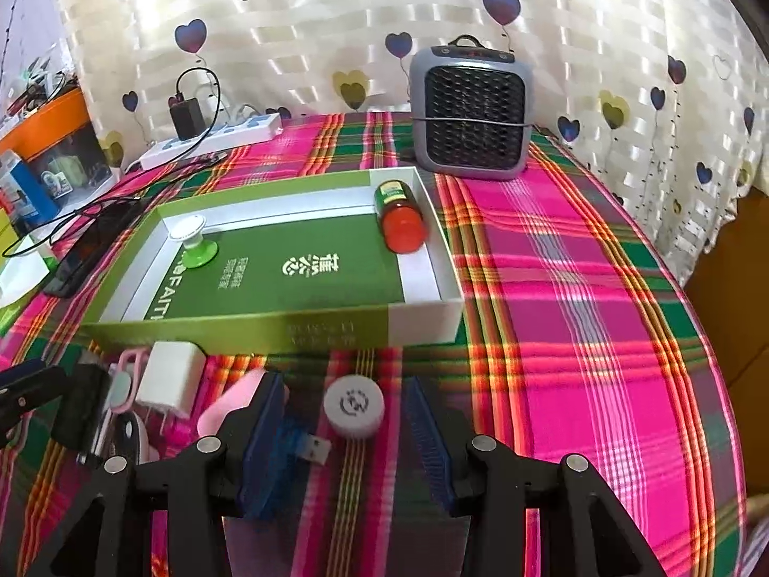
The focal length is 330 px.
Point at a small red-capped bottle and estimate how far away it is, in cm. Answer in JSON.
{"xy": [401, 210], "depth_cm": 21.1}
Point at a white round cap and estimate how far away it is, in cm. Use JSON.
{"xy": [354, 406], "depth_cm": 13.8}
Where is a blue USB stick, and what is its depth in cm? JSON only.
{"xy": [292, 444], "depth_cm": 13.4}
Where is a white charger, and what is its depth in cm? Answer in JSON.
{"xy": [170, 377], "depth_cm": 15.7}
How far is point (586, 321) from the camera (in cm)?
16.7
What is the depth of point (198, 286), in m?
0.228
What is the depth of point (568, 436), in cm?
12.4
